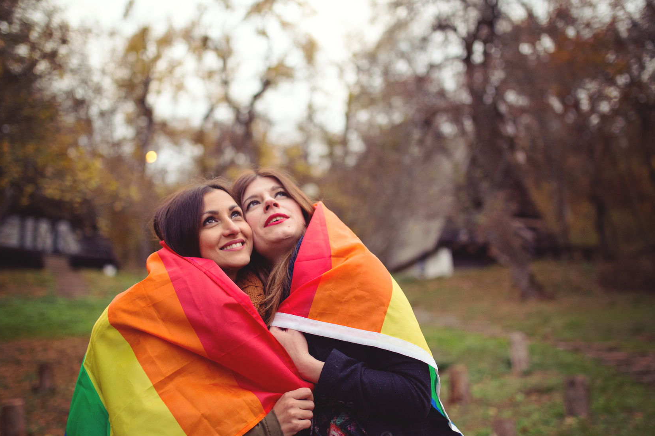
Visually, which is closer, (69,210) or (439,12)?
(69,210)

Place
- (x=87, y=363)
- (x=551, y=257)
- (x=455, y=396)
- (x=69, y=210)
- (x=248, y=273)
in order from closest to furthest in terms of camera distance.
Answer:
(x=87, y=363) < (x=248, y=273) < (x=455, y=396) < (x=69, y=210) < (x=551, y=257)

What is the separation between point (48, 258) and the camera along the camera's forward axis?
85.4 ft

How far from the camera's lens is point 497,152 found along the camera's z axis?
1906 cm

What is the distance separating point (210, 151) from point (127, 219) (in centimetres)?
772

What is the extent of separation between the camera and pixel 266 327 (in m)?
2.03

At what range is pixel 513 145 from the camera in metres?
19.3

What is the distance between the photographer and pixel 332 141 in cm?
2186

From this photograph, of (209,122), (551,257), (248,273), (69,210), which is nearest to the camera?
(248,273)

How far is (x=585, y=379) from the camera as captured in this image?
7043 mm

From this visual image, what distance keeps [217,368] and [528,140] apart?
75.3 feet

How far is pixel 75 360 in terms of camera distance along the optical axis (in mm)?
12044

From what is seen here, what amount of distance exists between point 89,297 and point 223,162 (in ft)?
26.0

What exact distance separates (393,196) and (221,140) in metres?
6.92

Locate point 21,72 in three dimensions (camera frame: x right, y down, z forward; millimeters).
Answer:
(-5377, -2557, 8989)

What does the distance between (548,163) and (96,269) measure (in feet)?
81.4

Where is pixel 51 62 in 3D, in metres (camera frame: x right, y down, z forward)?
(-5.16, -2.91, 9.58)

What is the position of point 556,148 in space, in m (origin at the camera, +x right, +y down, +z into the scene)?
(10.69, -3.26, 24.18)

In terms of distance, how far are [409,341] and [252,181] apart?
1.16 metres

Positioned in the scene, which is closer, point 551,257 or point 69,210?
point 69,210

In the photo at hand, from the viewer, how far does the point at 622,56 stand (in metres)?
13.0

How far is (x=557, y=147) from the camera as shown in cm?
2413

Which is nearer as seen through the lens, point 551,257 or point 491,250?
point 491,250
